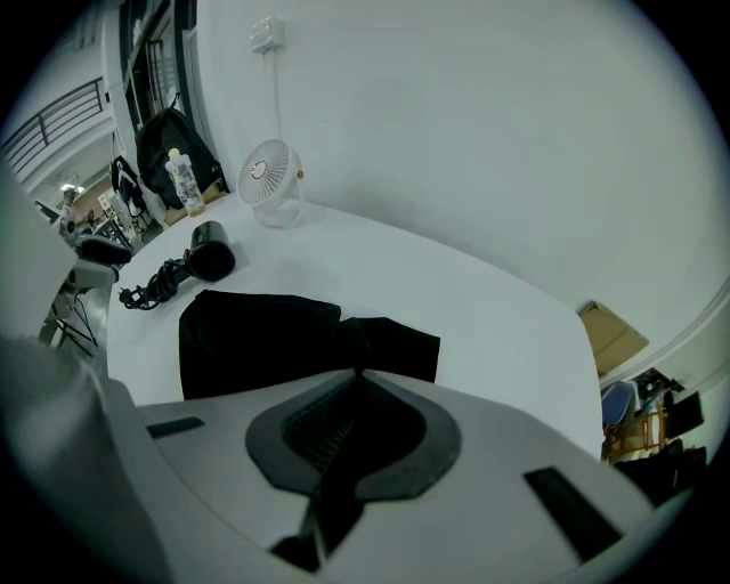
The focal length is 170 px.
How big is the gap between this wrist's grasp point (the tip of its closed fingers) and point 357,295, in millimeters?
135

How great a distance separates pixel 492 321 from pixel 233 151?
0.939m

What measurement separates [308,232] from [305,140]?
29.8cm

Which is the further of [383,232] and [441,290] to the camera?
[383,232]

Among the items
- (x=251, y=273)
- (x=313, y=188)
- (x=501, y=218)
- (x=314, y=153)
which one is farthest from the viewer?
(x=313, y=188)

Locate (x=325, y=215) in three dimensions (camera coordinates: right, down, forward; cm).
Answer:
(-8.8, -17.9, 39.1)

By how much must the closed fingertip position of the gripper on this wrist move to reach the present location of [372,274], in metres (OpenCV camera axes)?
(0.023, -0.076, 0.156)

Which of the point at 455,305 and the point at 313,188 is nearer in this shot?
the point at 455,305

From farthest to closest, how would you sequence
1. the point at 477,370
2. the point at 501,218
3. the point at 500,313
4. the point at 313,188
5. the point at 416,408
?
the point at 313,188 → the point at 501,218 → the point at 500,313 → the point at 477,370 → the point at 416,408

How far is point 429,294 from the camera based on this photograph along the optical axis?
0.239 metres

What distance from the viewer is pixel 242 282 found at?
244mm

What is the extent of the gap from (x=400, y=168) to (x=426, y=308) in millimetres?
329

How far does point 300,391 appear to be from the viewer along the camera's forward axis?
7.6 cm

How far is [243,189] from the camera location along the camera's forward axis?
0.944 feet

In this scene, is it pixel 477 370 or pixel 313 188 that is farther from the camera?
pixel 313 188

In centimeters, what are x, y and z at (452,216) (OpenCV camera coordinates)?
(21.9, -17.8, 37.3)

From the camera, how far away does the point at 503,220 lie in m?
0.322

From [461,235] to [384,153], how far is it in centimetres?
27.5

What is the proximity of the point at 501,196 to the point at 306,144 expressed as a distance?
1.677 feet

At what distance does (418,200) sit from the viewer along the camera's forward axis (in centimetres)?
38.2

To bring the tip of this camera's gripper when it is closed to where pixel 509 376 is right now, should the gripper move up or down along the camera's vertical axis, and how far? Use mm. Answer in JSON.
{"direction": "down", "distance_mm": 54}

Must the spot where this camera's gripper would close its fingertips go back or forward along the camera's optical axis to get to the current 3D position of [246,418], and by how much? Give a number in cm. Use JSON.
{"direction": "back", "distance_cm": 5.9}

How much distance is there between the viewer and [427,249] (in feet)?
1.021

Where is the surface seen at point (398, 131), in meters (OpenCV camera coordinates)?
(0.078, -0.337, 0.288)

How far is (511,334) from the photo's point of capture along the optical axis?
0.639 ft

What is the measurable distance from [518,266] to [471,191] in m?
0.247

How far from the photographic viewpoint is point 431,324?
20.8 cm
